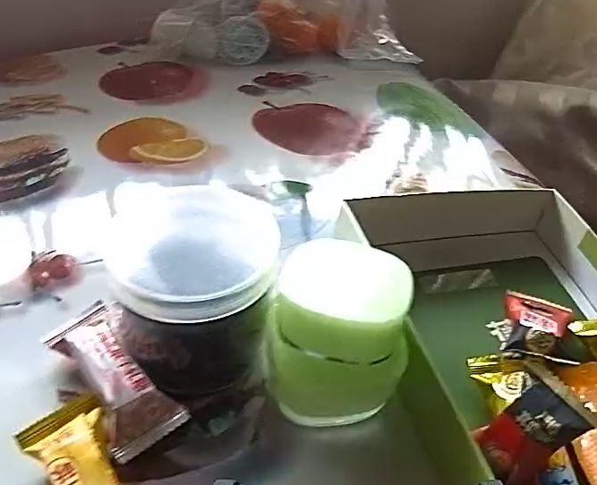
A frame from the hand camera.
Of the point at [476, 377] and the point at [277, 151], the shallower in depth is the point at [476, 377].
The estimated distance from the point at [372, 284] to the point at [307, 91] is 30.4 centimeters.
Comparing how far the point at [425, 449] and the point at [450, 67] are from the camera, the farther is the point at [450, 67].
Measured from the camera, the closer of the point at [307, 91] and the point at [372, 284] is the point at [372, 284].
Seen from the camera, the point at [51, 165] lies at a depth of 34.9 centimeters.
